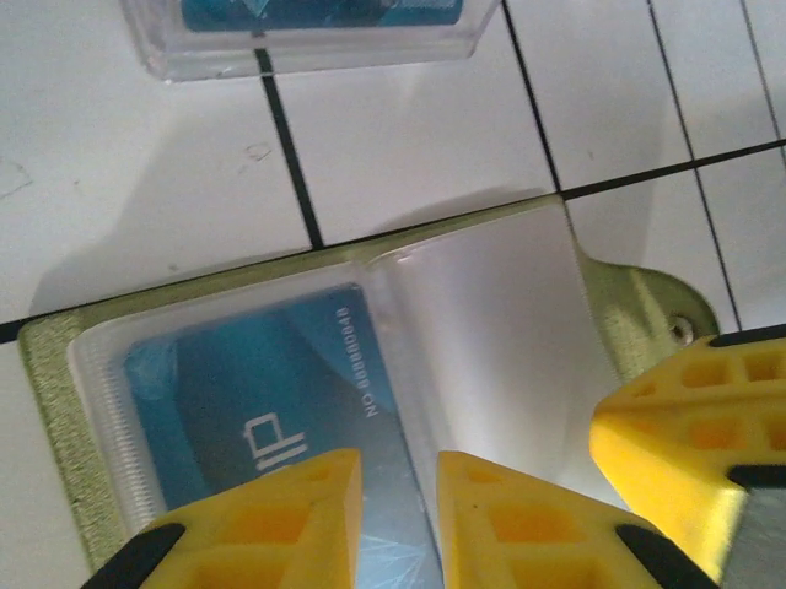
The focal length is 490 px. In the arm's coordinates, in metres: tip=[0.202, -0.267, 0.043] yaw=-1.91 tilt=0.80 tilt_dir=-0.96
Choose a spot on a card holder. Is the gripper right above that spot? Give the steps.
Card holder: pixel (44, 405)
Spot straight below the gripper: (324, 450)
Gap right in the picture ≈ -0.061 m
Gap up in the picture ≈ 0.013 m
Picture right, in the arm's axes = (cos(yaw), sin(yaw)) = (cos(-1.91), sin(-1.91)) = (-0.333, -0.943)
Picture up, in the arm's axes = (-sin(yaw), cos(yaw)) = (0.943, -0.333)
Move = gap right · picture right + gap up · picture up = -0.061 · (-0.333, -0.943) + 0.013 · (0.943, -0.333) = (0.033, 0.053) m
Goal = tip + move = (0.202, -0.267) + (0.033, 0.053) = (0.235, -0.214) m
Length of the move = √(0.033² + 0.053²) = 0.062 m
Lined up (within 0.02 m)? 0.062 ≥ 0.02, so no
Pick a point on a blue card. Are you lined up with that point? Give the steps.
Blue card: pixel (246, 417)
Spot straight below the gripper: (324, 450)
Gap right in the picture ≈ -0.023 m
Gap up in the picture ≈ 0.010 m
Picture right, in the arm's axes = (cos(yaw), sin(yaw)) = (cos(-1.91), sin(-1.91)) = (-0.333, -0.943)
Picture up, in the arm's axes = (-sin(yaw), cos(yaw)) = (0.943, -0.333)
Move = gap right · picture right + gap up · picture up = -0.023 · (-0.333, -0.943) + 0.010 · (0.943, -0.333) = (0.017, 0.018) m
Goal = tip + move = (0.202, -0.267) + (0.017, 0.018) = (0.219, -0.249) m
Length of the move = √(0.017² + 0.018²) = 0.025 m
Lined up (within 0.02 m)? 0.025 ≥ 0.02, so no
